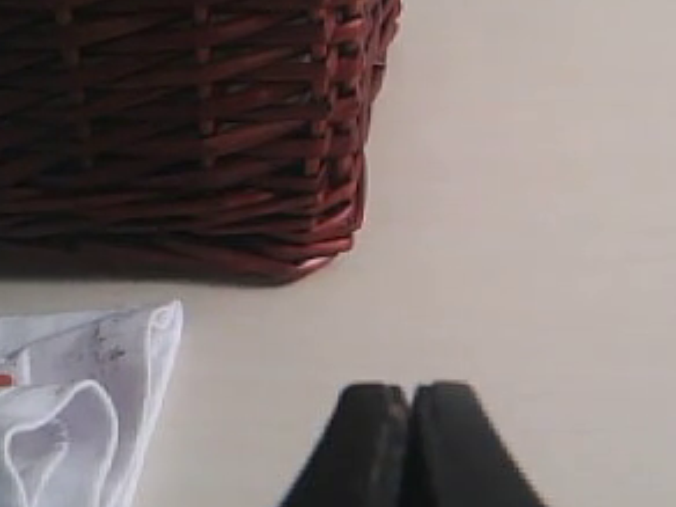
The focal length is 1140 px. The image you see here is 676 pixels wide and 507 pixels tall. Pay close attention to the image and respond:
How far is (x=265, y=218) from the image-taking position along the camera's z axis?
15.92 inches

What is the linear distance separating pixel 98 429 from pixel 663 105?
0.961 ft

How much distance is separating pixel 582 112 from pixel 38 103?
0.236 m

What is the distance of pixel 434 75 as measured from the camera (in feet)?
1.731

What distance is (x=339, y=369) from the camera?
381 mm

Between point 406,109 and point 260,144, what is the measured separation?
5.19 inches

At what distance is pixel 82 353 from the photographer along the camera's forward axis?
370mm

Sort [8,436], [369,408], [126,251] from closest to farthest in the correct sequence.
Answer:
[369,408]
[8,436]
[126,251]

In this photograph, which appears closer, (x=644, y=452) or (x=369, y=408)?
(x=369, y=408)

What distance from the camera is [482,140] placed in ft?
1.584

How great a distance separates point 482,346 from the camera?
1.266 feet

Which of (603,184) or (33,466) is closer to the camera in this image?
(33,466)

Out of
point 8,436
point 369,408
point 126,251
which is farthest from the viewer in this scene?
point 126,251

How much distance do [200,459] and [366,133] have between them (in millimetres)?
163

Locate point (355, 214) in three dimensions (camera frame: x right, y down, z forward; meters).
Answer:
(0.006, -0.014, 0.416)

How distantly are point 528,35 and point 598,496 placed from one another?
0.922 feet

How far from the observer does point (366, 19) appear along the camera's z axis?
382mm

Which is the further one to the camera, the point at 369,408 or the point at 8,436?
the point at 8,436

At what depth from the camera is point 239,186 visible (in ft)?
1.316

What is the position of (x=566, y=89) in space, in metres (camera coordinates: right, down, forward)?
(0.104, -0.075, 0.511)

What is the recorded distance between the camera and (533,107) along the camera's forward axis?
19.70 inches

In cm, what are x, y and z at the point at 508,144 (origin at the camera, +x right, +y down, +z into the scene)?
(7.2, -4.6, 47.9)

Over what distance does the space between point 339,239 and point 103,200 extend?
0.275 ft
